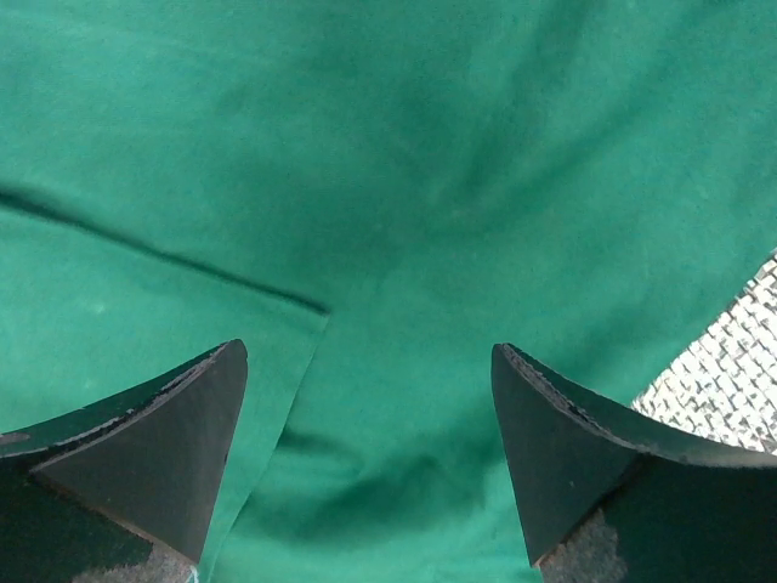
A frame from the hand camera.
Depth to the green cloth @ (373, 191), please. 6.6 inches
